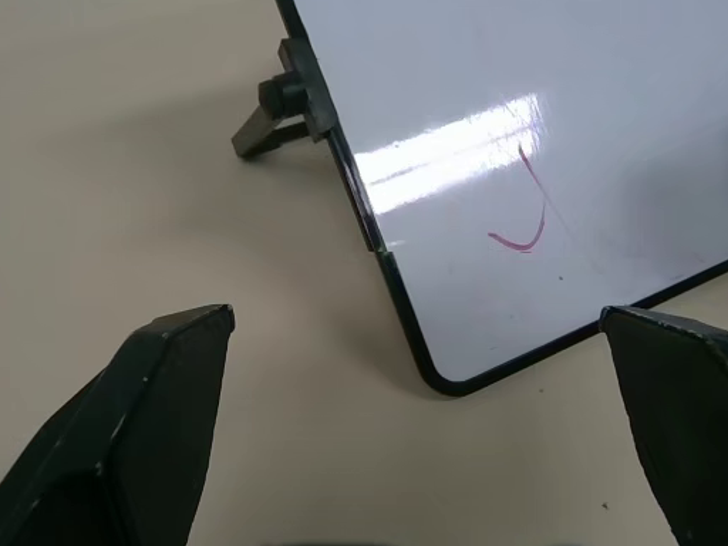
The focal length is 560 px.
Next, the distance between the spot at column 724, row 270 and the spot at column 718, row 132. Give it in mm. 57 millimetres
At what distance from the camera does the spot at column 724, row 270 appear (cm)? 21.9 centimetres
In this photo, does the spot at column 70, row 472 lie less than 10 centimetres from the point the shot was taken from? yes
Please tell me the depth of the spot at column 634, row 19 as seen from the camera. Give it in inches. 8.7 inches
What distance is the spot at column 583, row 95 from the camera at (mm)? 210 millimetres
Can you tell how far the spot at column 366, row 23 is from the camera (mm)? 189 millimetres
